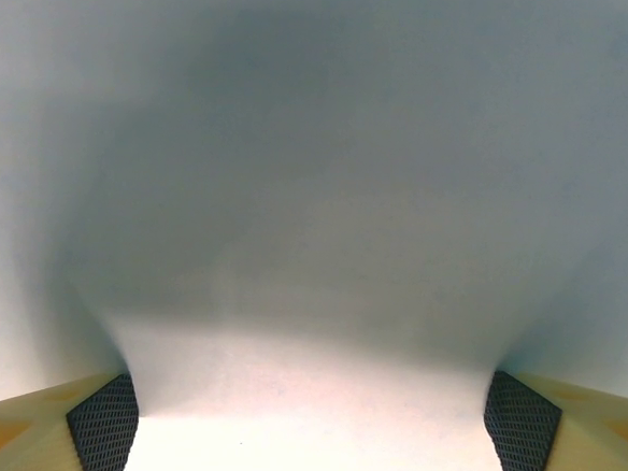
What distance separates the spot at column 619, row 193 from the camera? around 3 in
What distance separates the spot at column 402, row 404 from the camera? around 4 in
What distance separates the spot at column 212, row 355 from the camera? around 3 in
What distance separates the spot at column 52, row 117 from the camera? around 3 in
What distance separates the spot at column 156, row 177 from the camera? around 3 in
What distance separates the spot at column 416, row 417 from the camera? around 4 in
